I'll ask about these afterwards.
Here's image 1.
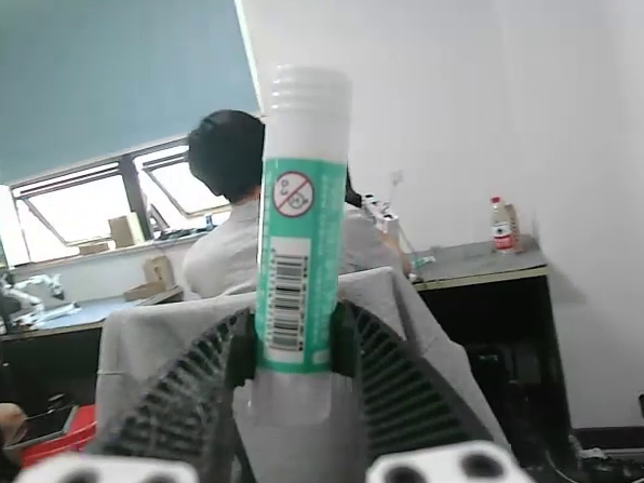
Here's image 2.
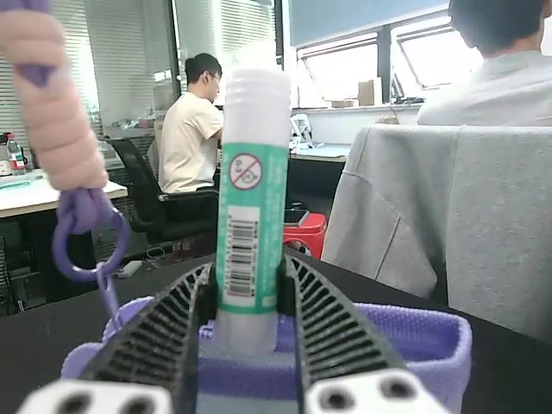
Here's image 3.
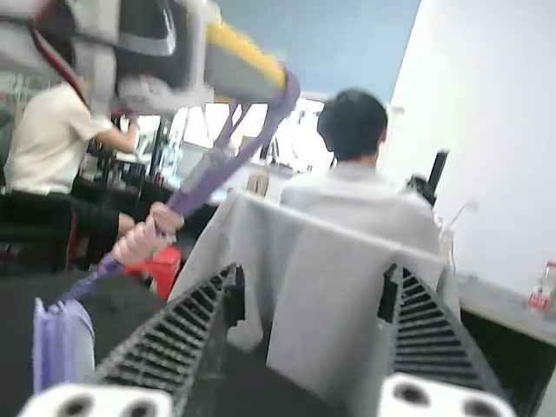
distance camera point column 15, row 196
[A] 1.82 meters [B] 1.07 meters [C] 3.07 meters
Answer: A
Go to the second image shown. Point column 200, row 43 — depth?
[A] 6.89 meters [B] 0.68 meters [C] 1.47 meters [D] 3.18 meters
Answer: D
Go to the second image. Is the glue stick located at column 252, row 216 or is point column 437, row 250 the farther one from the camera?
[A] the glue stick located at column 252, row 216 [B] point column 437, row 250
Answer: B
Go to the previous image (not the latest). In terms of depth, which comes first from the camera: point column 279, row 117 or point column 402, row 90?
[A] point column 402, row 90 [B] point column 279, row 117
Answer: B
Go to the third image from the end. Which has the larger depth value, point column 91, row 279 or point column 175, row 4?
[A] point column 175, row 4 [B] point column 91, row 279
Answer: B
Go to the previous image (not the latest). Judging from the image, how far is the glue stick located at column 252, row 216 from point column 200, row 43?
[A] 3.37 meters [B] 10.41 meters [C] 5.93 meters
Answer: A
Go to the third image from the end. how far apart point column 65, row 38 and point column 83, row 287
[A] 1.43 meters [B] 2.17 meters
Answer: A
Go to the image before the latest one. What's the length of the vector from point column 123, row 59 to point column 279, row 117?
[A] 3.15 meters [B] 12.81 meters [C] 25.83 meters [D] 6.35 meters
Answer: A
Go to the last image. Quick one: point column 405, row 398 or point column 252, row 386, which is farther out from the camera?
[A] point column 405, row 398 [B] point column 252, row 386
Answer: B
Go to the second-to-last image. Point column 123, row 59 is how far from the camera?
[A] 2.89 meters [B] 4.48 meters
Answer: A
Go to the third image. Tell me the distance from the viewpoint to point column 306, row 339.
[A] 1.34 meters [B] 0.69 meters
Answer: B
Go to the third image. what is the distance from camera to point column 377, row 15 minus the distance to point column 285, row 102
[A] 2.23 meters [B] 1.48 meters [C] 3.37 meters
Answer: A
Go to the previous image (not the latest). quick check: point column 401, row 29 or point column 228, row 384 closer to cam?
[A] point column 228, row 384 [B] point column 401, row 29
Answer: A
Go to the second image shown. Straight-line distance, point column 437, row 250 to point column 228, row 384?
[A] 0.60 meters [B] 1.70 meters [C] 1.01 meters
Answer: A
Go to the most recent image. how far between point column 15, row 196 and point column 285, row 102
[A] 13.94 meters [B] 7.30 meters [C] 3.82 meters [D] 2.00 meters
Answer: D
